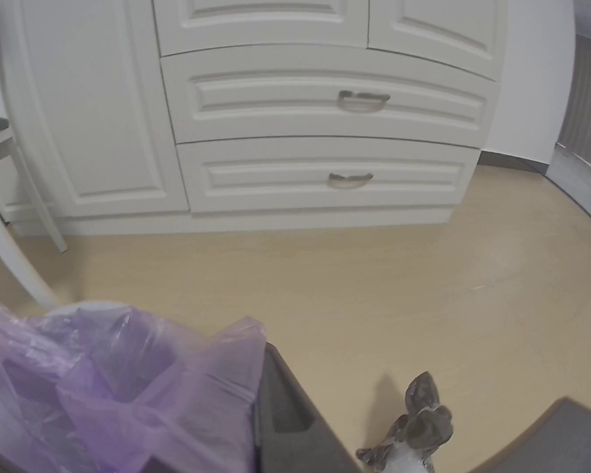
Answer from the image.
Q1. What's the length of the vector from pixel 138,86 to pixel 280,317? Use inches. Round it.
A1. 21

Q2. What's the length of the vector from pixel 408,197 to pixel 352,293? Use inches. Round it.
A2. 12

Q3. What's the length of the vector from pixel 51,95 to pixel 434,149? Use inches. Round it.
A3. 36

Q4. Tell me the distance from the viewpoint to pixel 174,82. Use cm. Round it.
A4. 34

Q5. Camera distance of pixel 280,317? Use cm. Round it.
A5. 44

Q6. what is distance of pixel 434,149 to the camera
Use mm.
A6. 526

